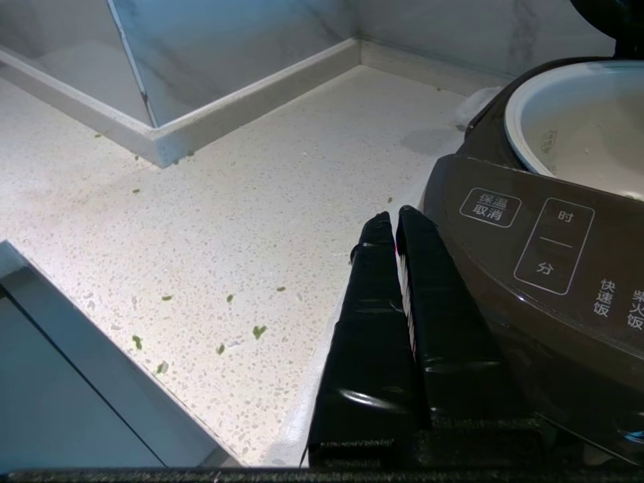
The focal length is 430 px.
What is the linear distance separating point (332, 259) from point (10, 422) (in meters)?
0.497

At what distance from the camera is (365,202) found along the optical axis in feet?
1.632

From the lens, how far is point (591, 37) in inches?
20.87

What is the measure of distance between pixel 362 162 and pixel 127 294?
0.306 meters

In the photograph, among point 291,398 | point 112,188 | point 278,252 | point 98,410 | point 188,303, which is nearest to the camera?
point 291,398

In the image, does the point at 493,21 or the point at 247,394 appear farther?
the point at 493,21

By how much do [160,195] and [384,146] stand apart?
0.285 meters

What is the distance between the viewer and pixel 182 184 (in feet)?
1.781

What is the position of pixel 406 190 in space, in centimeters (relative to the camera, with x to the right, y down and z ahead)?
(10.1, -6.0, 50.9)

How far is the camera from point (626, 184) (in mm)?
381

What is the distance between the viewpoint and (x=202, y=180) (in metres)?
0.548

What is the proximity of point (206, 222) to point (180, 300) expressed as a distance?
10.7cm

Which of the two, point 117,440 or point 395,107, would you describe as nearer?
point 395,107

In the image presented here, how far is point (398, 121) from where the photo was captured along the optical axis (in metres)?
0.629

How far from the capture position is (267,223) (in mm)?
482

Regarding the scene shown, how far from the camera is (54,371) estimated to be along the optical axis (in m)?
0.624

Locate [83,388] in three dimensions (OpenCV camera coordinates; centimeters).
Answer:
(-34.6, 21.4, 67.1)
